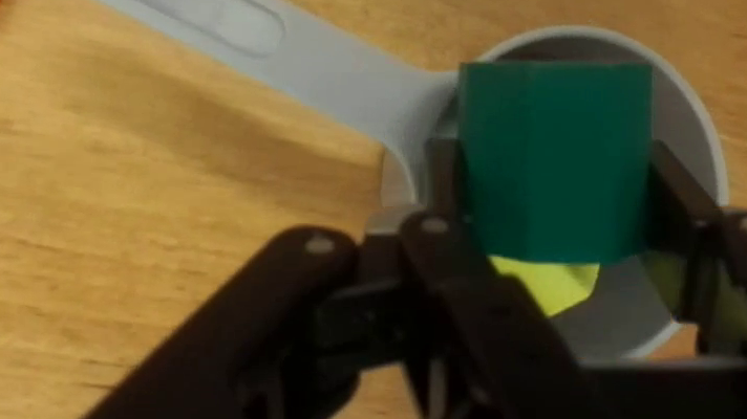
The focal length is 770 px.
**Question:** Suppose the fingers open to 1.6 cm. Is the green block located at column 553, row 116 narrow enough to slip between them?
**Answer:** No

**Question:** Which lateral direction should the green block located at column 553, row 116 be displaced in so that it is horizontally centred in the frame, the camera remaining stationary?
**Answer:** Left

